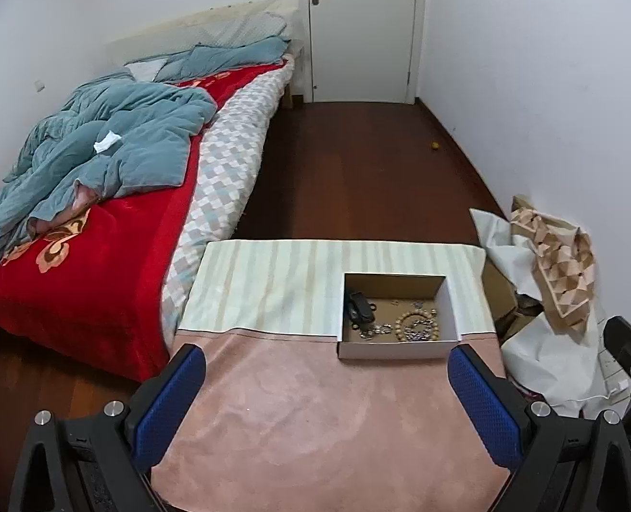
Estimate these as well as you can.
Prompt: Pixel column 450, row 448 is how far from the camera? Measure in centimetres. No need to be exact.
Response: Maybe 33 cm.

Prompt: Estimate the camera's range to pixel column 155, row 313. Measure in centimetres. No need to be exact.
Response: Approximately 47 cm.

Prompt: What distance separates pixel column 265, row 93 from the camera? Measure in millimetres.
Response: Roughly 1188 mm.

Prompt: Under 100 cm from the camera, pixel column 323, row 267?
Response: yes

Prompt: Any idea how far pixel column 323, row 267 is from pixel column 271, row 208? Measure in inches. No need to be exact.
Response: Best guess: 34 in.

